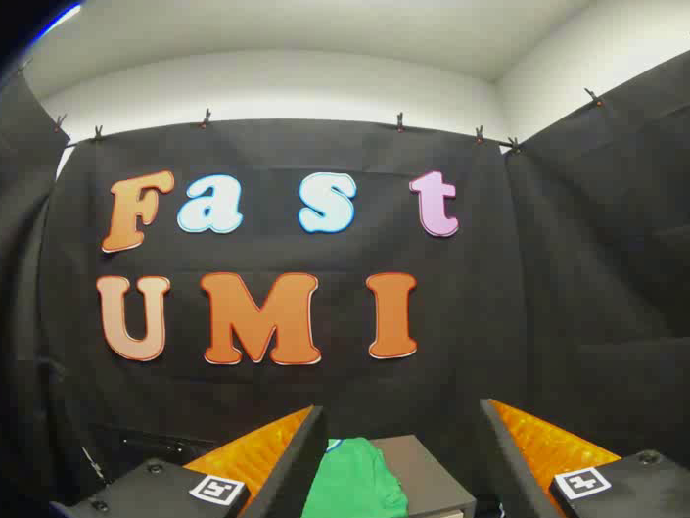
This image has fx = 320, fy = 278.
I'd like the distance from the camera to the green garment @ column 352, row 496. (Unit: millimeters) 368 mm
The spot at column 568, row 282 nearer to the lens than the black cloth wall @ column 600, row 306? no
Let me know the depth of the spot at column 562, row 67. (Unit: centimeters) 128.1 cm
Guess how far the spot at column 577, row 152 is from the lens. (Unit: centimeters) 97.1 cm
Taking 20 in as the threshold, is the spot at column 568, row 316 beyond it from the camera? yes
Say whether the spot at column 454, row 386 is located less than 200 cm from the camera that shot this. yes
